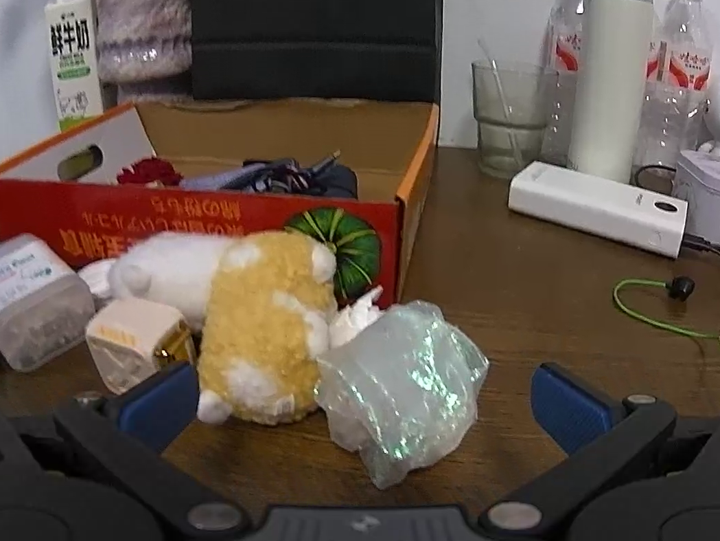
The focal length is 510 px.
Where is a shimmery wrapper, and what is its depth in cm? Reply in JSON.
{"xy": [398, 392], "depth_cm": 16.6}
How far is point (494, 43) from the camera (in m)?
0.54
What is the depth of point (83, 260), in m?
0.32
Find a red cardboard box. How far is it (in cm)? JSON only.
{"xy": [58, 191], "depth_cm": 29.7}
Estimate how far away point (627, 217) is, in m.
0.36
